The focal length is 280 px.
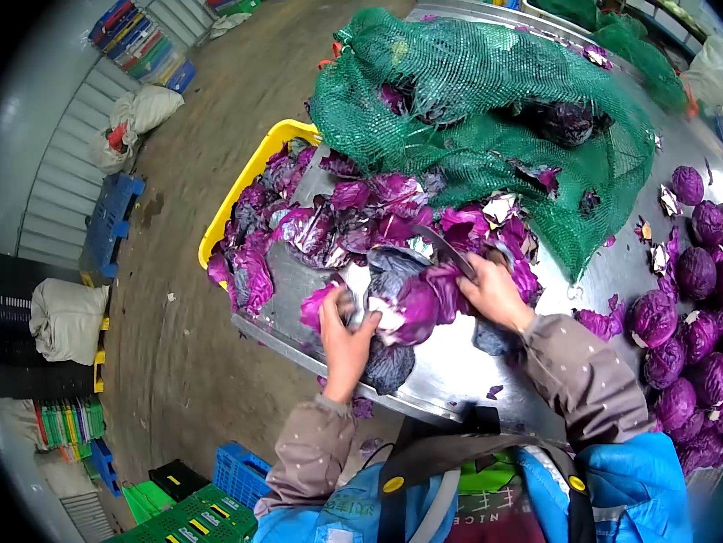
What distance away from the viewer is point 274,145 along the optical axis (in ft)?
2.85

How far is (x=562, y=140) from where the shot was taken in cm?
36.7

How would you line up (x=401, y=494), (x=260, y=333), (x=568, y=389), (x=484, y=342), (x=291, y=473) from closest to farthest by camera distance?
(x=401, y=494) < (x=568, y=389) < (x=291, y=473) < (x=484, y=342) < (x=260, y=333)

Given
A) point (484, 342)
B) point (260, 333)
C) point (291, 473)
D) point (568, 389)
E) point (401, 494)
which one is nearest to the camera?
point (401, 494)

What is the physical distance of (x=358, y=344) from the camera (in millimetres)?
346

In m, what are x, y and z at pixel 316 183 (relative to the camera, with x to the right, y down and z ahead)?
(-0.092, -0.175, 0.534)

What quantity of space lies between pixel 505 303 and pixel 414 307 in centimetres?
11.8

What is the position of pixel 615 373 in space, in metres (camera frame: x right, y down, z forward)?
(0.284, 0.115, 0.196)

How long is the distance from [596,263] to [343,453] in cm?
52.8

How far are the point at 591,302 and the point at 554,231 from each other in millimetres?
156

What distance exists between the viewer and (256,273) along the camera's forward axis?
1.713ft

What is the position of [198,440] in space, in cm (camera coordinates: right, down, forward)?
(-115.9, 115.0, 141.0)

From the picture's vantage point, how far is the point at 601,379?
202 millimetres

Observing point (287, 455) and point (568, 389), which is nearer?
point (568, 389)

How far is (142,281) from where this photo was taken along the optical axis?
69.24 inches

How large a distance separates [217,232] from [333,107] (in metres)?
0.69

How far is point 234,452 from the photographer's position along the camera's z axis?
1.22 metres

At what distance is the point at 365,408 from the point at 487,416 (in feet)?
3.28

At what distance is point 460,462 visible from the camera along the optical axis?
0.20m

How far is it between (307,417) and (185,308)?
1688mm

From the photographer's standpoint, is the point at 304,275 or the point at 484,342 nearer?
the point at 484,342

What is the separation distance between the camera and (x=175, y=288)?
1.65 metres

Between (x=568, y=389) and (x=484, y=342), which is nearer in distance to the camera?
(x=568, y=389)
